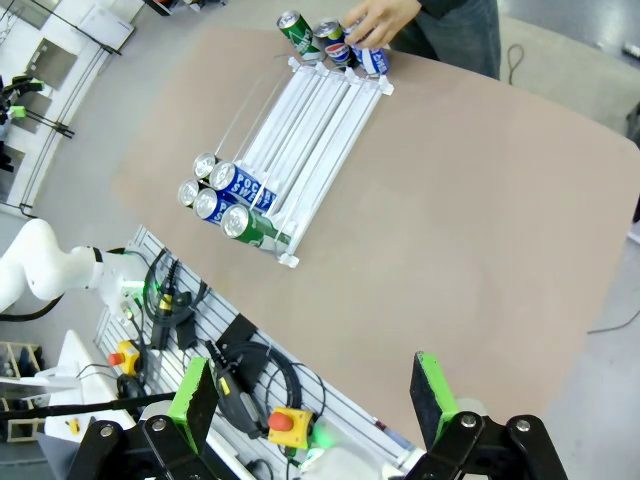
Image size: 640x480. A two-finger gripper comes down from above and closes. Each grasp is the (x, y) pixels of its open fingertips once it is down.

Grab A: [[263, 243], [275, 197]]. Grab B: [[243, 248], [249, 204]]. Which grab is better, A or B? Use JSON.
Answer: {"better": "B", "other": "slips"}

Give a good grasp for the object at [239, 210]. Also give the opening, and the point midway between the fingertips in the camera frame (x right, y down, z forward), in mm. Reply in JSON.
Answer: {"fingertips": [[239, 245], [253, 206]], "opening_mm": 64, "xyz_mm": [-115, -36, 554]}

